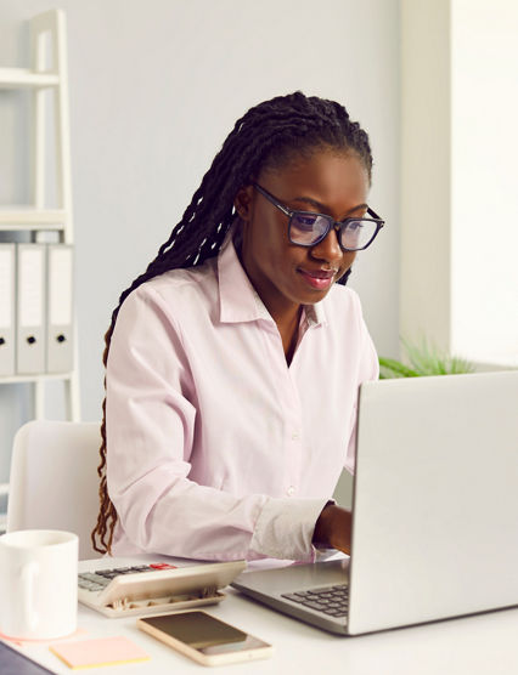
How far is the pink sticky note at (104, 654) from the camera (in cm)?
156.8
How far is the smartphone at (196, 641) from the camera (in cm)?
158.7
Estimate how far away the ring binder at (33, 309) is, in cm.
346.8
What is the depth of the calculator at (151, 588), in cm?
169.5
